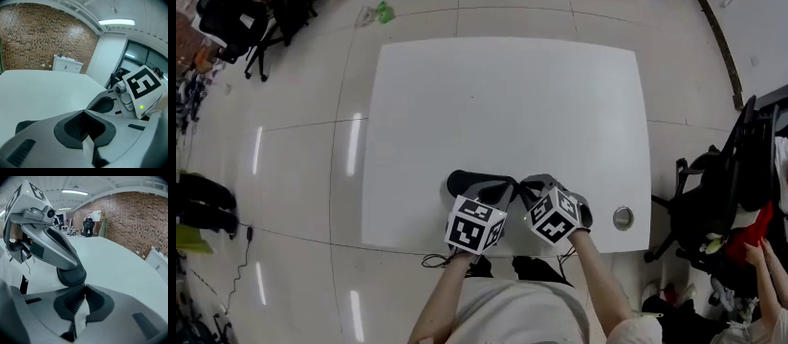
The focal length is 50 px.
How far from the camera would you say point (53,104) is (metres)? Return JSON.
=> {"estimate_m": 0.16}
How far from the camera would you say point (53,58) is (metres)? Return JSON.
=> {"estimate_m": 1.50}
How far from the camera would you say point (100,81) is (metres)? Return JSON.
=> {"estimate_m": 2.22}
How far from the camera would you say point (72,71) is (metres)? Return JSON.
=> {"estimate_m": 1.76}
